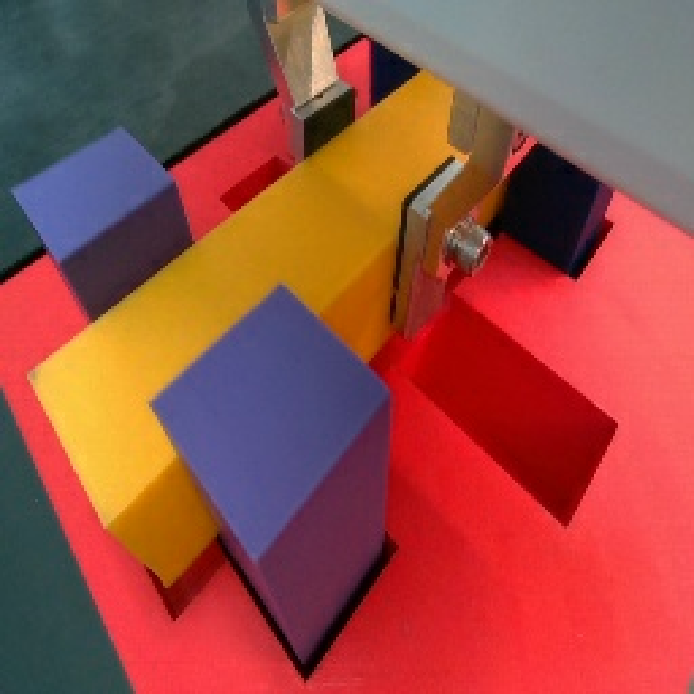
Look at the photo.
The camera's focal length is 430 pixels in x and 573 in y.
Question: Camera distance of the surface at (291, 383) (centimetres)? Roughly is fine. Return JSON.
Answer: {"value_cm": 7}

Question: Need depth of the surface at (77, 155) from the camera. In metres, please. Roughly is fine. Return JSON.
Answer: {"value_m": 0.11}

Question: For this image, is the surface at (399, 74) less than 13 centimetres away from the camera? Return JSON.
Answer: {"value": false}

